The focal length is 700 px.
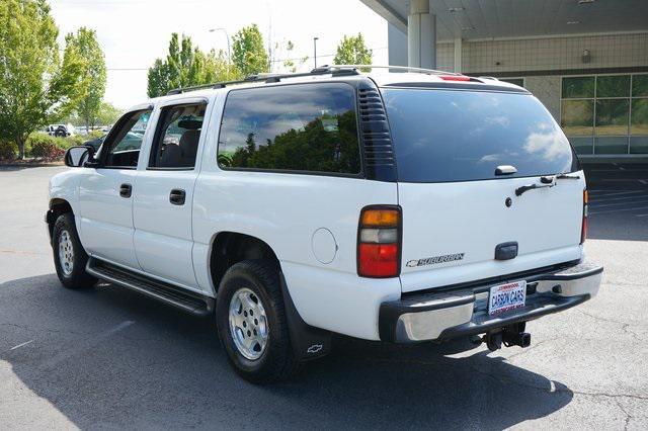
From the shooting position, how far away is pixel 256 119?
15.5ft

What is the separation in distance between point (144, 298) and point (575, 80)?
23420 mm

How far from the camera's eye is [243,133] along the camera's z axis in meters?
4.79

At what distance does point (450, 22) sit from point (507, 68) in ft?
16.8

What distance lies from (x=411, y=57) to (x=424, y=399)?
14880 millimetres

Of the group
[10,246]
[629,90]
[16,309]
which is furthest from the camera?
[629,90]

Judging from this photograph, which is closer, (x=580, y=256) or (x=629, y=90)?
(x=580, y=256)

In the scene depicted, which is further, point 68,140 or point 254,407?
point 68,140

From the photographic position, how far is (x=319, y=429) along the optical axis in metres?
3.93

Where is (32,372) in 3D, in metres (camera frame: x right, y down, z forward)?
(-2.04, 1.10, 4.89)

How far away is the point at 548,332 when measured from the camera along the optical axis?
568cm

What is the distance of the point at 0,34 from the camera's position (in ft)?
95.2

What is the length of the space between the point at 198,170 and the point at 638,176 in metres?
17.9

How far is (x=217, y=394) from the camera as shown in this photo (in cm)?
447

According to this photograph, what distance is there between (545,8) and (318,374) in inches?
697

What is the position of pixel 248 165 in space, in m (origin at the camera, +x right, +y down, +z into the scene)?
(-0.50, -0.34, 4.66)

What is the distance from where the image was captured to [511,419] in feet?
13.2

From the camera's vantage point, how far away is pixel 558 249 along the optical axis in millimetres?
4625

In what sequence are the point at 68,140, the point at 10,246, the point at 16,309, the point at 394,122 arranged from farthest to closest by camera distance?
the point at 68,140 > the point at 10,246 > the point at 16,309 > the point at 394,122

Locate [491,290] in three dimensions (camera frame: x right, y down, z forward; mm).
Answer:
(988, 445, 4109)

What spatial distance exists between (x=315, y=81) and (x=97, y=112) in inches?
2375

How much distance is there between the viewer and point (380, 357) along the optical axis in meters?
5.11

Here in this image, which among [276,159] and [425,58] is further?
[425,58]
